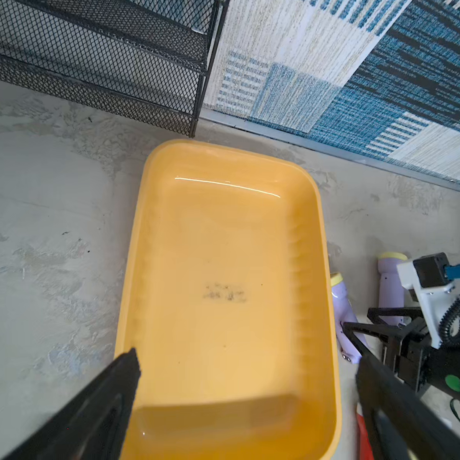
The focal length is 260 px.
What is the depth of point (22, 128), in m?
0.337
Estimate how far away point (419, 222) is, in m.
0.539
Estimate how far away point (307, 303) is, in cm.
36.9
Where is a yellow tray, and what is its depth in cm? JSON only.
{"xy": [227, 315], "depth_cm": 34.8}
